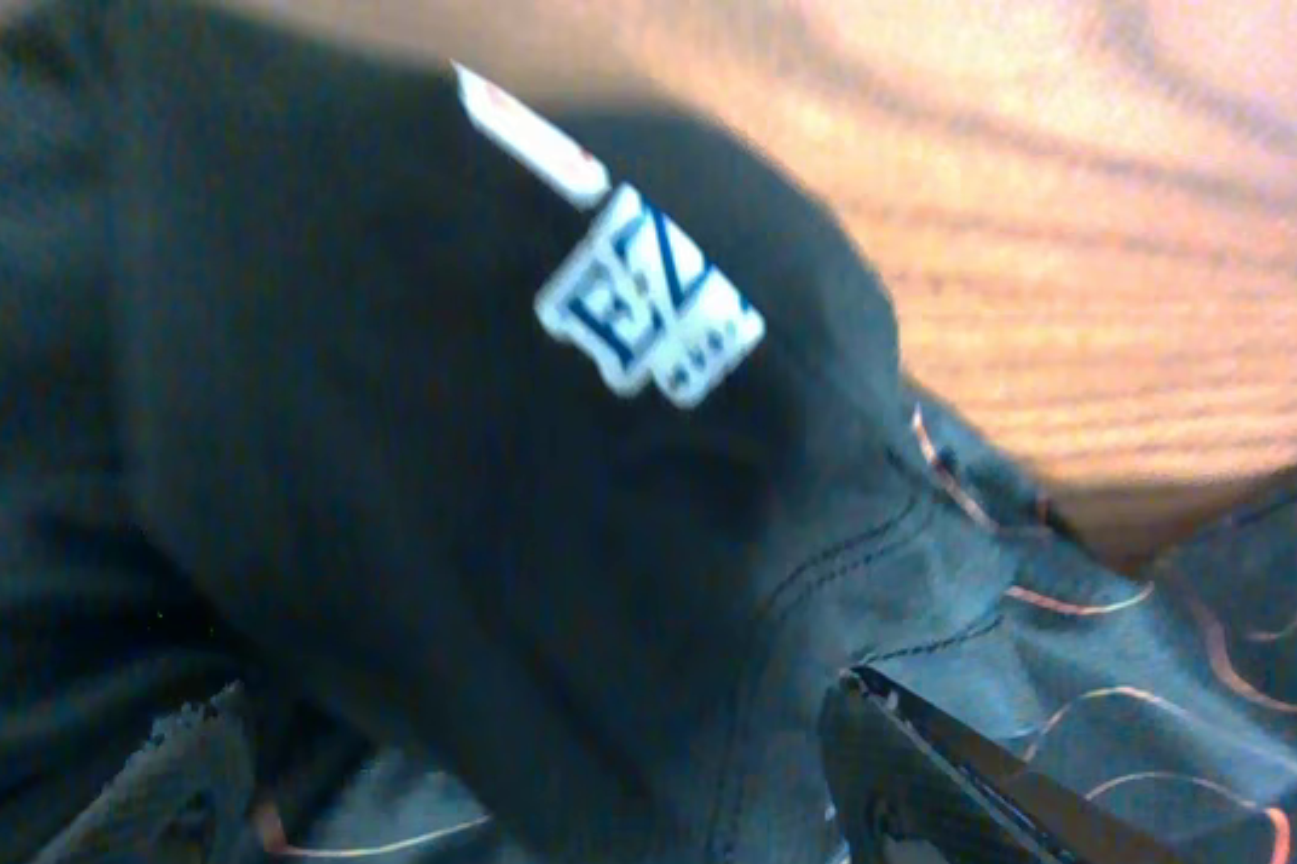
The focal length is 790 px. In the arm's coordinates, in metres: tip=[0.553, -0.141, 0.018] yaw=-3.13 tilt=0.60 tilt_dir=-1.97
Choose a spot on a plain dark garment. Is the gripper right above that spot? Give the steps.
Plain dark garment: pixel (192, 439)
Going straight down, the gripper lands at: (508, 688)
Offset right in the picture ≈ -0.043 m
Offset up in the picture ≈ 0.033 m
Picture right, in the arm's axes = (cos(yaw), sin(yaw)) = (cos(-3.13), sin(-3.13)) = (-1.000, -0.012)
Picture up, in the arm's axes = (-sin(yaw), cos(yaw)) = (0.012, -1.000)
Move = offset right × picture right + offset up × picture up = -0.043 × (-1.000, -0.012) + 0.033 × (0.012, -1.000) = (0.043, -0.032) m
New position = tip + move = (0.553, -0.141) + (0.043, -0.032) = (0.596, -0.173) m
Length of the move = √(0.043² + (-0.032)²) = 0.054 m
Lined up (within 0.02 m)? 0.054 ≥ 0.02, so no
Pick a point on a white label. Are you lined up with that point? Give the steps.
White label: pixel (504, 119)
Going straight down, the gripper lands at: (508, 688)
Offset right in the picture ≈ -0.005 m
Offset up in the picture ≈ 0.076 m
Picture right, in the arm's axes = (cos(yaw), sin(yaw)) = (cos(-3.13), sin(-3.13)) = (-1.000, -0.012)
Picture up, in the arm's axes = (-sin(yaw), cos(yaw)) = (0.012, -1.000)
Move = offset right × picture right + offset up × picture up = -0.005 × (-1.000, -0.012) + 0.076 × (0.012, -1.000) = (0.006, -0.076) m
New position = tip + move = (0.553, -0.141) + (0.006, -0.076) = (0.559, -0.217) m
Length of the move = √(0.006² + (-0.076)²) = 0.076 m
Lined up (within 0.02 m)? 0.076 ≥ 0.02, so no
